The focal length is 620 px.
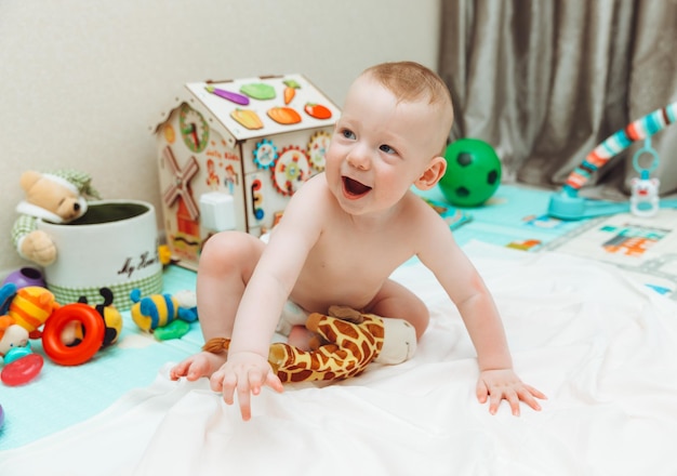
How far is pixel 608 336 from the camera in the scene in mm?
932

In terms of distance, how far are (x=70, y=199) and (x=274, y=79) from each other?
570 mm

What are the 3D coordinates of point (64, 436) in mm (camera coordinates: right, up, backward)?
(-326, -236, -735)

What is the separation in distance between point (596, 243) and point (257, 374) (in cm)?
114

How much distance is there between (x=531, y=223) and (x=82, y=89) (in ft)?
3.90

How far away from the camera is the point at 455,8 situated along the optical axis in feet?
7.32

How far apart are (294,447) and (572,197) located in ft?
4.38

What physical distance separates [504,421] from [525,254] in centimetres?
74

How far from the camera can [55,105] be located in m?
1.31

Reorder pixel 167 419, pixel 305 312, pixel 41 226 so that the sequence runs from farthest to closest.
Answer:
1. pixel 41 226
2. pixel 305 312
3. pixel 167 419

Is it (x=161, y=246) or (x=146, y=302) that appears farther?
(x=161, y=246)

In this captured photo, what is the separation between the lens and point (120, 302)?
119cm

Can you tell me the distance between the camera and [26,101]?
1.27 metres

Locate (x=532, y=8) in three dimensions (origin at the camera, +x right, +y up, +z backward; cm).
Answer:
(66, 78, -211)

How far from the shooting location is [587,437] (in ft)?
2.28

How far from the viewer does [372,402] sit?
0.74 meters

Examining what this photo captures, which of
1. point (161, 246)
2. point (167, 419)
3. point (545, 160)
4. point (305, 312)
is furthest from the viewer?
point (545, 160)

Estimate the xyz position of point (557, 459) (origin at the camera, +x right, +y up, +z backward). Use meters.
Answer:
(0.24, -0.24, -0.67)

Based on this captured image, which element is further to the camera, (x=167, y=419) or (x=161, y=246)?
(x=161, y=246)

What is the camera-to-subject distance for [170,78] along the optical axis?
1502 millimetres

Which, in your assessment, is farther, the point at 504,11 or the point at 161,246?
the point at 504,11

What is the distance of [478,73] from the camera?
2.22m

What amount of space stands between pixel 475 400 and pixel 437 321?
0.27 m
